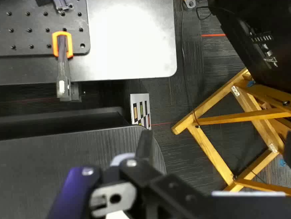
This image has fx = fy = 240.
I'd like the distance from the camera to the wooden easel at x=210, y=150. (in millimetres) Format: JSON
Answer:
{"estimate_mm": 1455}
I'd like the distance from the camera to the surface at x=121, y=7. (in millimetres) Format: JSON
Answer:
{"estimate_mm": 443}
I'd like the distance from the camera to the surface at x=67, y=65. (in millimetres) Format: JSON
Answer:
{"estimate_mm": 411}
